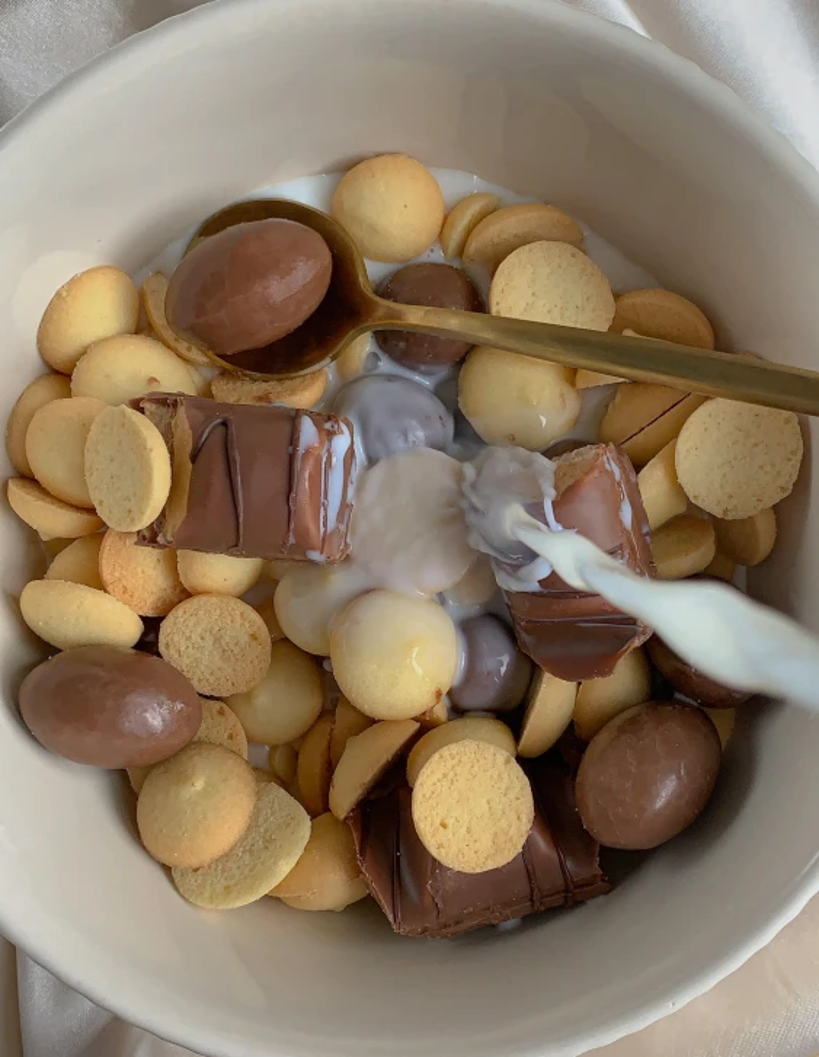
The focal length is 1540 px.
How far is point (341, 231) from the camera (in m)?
0.266
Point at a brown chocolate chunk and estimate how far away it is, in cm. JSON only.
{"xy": [486, 891], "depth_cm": 25.6}
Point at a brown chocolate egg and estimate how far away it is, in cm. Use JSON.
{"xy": [109, 707], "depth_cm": 24.5}
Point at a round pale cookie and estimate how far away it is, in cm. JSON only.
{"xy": [473, 807], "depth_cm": 25.5}
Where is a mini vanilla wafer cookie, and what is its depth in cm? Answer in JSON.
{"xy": [250, 855], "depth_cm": 25.7}
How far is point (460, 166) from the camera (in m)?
0.272
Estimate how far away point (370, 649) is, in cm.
25.8
